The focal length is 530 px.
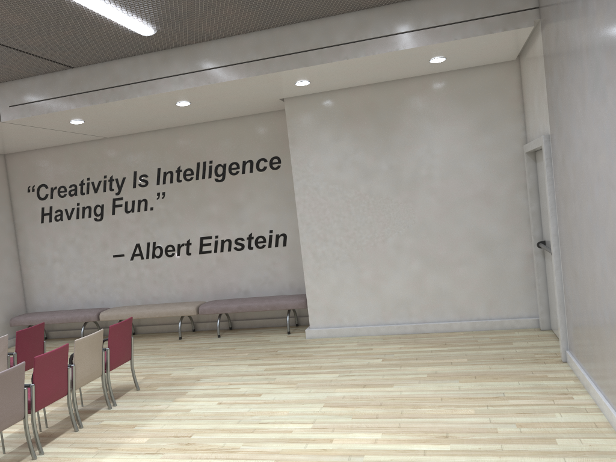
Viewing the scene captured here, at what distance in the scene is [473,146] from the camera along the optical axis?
7103 millimetres

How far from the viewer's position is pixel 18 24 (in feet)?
16.9

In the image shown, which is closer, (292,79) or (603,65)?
(603,65)

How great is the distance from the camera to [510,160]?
7006 mm

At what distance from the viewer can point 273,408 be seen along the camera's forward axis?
527cm

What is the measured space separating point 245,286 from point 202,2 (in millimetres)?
4963

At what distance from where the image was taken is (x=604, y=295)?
160 inches

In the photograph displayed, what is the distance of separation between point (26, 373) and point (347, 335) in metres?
4.64

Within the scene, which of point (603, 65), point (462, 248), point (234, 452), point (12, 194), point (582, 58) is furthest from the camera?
point (12, 194)

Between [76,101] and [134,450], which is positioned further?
[76,101]

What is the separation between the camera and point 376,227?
7508 mm

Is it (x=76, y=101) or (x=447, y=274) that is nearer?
(x=76, y=101)

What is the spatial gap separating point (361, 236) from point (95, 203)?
197 inches

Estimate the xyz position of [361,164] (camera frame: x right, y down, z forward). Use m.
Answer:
(0.75, -0.94, 7.49)

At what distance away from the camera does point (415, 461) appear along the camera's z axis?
3.93 metres

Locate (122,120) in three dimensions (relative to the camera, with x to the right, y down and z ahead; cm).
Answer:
(-274, -165, 788)

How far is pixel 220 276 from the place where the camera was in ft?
29.8

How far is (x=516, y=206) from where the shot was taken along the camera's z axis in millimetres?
7034

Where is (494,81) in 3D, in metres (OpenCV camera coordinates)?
(2.44, -1.96, 6.97)

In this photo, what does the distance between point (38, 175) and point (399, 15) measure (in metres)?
7.32

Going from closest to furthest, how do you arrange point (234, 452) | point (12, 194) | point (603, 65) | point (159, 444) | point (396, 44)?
point (603, 65) → point (234, 452) → point (159, 444) → point (396, 44) → point (12, 194)

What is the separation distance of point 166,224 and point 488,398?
20.4 ft

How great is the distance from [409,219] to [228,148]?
10.9 feet
